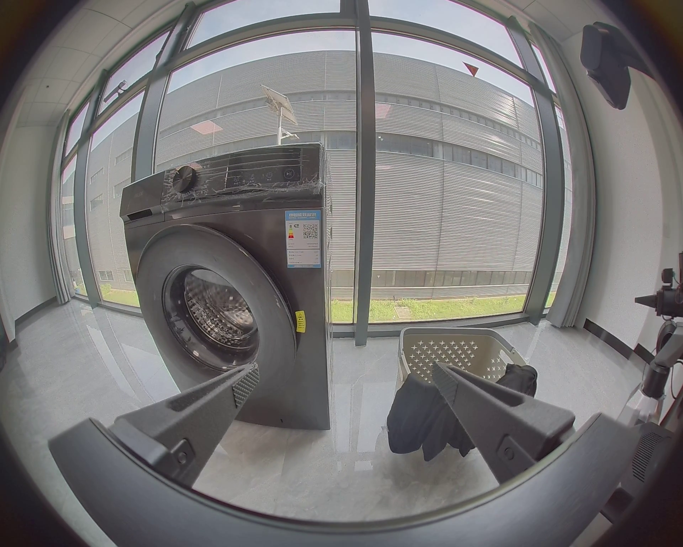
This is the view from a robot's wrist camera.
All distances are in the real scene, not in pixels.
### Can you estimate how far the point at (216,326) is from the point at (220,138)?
Around 105.2 cm

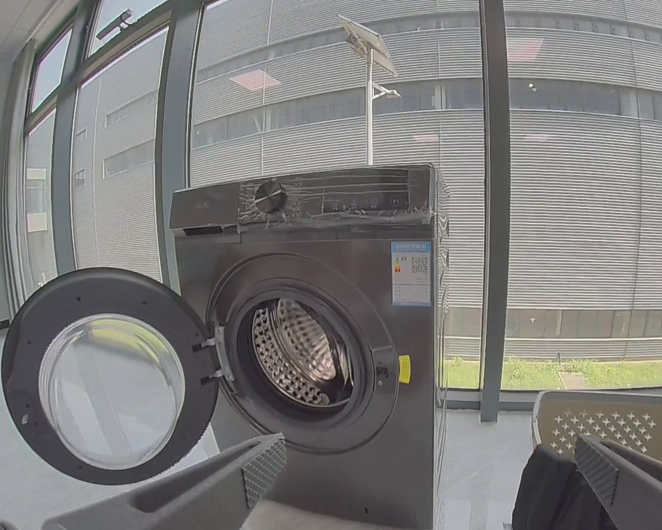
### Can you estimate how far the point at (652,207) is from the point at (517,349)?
Around 77.6 cm

